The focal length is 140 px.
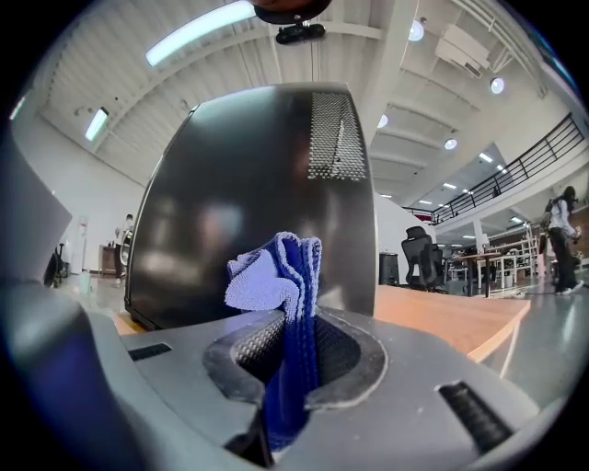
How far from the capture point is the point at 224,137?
159 mm

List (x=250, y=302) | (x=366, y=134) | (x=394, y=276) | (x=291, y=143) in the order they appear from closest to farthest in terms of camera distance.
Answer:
(x=250, y=302)
(x=291, y=143)
(x=366, y=134)
(x=394, y=276)

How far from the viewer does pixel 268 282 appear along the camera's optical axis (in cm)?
9.0

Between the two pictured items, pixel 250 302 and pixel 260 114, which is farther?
pixel 260 114

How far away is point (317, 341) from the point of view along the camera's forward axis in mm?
81

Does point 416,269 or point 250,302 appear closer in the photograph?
point 250,302

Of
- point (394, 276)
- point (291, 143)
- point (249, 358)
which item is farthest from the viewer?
point (394, 276)

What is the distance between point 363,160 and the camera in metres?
0.14

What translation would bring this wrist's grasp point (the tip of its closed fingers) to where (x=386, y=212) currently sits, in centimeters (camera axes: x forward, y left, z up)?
(372.5, -268.7, 85.1)

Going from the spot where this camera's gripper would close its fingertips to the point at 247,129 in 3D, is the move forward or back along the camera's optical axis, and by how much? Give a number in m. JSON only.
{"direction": "forward", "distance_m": 0.054}

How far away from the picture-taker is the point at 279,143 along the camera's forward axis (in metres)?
0.15

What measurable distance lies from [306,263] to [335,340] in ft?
0.17

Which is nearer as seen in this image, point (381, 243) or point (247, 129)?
point (247, 129)

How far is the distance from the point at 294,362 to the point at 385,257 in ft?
13.02

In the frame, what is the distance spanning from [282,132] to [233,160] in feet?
0.24

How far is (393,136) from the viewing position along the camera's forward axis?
3127 mm

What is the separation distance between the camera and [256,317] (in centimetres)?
7.9

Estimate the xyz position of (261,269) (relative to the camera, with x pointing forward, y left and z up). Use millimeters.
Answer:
(94, 26, -23)

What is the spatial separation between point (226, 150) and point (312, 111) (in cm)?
13.5

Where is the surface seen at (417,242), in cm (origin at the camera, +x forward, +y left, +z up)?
(156.5, -162.2, -6.1)

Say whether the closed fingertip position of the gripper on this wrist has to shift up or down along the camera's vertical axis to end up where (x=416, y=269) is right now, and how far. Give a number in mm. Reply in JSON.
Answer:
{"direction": "down", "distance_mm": 381}

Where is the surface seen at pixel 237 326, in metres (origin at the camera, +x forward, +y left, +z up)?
(0.069, 0.036, -0.052)

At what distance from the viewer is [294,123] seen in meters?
0.16

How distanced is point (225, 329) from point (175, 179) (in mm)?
204

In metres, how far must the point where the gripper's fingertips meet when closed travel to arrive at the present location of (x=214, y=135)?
0.24

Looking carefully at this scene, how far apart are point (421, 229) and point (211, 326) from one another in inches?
88.33

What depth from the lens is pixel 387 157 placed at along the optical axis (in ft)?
12.54
